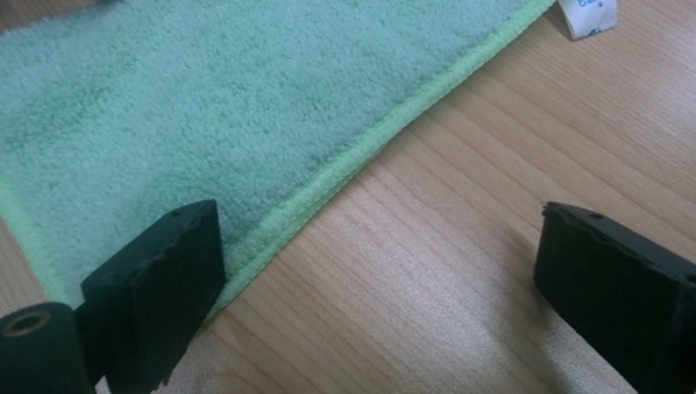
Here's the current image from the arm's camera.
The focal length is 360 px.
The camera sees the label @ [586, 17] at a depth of 0.137 m.
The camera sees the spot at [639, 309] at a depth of 0.061 m.
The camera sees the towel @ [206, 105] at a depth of 0.111 m.
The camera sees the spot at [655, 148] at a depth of 0.116 m.
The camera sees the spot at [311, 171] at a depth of 0.100 m.
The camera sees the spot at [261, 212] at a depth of 0.096 m.
